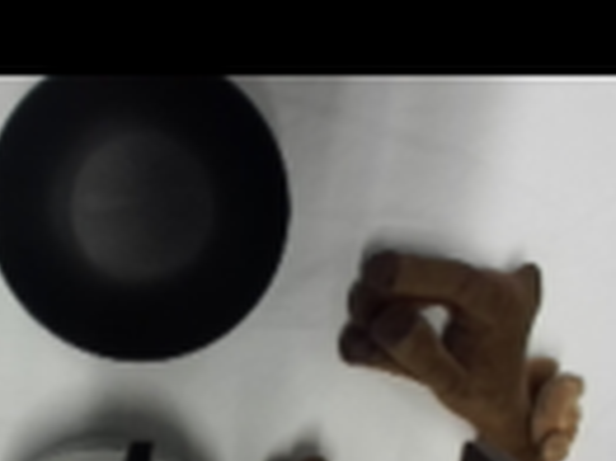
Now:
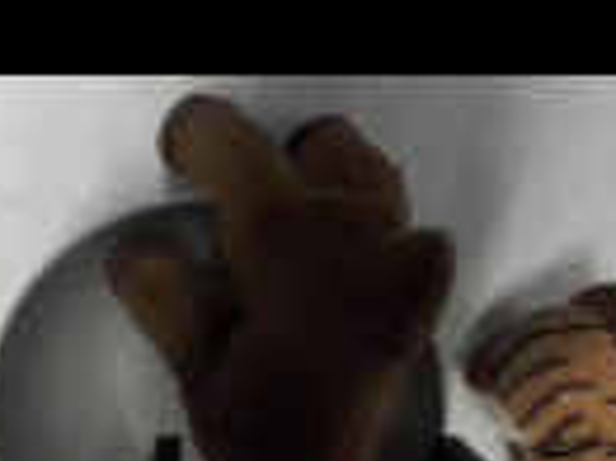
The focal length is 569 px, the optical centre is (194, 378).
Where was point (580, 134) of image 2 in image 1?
[301, 367]
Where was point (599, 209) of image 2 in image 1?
[318, 403]
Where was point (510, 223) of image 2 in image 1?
[271, 414]
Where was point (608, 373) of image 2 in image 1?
out of view
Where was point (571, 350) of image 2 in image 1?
out of view
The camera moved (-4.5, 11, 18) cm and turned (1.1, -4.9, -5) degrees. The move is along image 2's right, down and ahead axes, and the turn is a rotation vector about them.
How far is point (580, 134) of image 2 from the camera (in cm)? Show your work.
In image 1: (301, 367)
Lens distortion: small
With the camera's turn undone = (301, 367) rotated by (-1.1, 4.9, 5) degrees = (352, 390)
Shift in y = 390 - 134 = 256 px
Pixels from centre = 390 - 378 = 12 px
Depth = (focal length * move down - pixels from centre * move ahead) / shift = (569 * 11 - 12 * 18) / 256 = (6259 - 216) / 256 = 6043 / 256 = 23.6 cm
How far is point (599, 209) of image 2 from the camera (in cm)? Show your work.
In image 1: (318, 403)
Lens distortion: small
With the camera's turn undone = (318, 403) rotated by (-1.1, 4.9, 5) degrees = (367, 428)
Shift in x = 367 - 599 = -232 px
Pixels from centre = 367 - 194 = 173 px
Depth = (focal length * move right - pixels from centre * move ahead) / shift = (569 * (-4.5) - 173 * 18) / (-232) = (-2560.5 - 3114) / (-232) = -5674.5 / (-232) = 24.5 cm
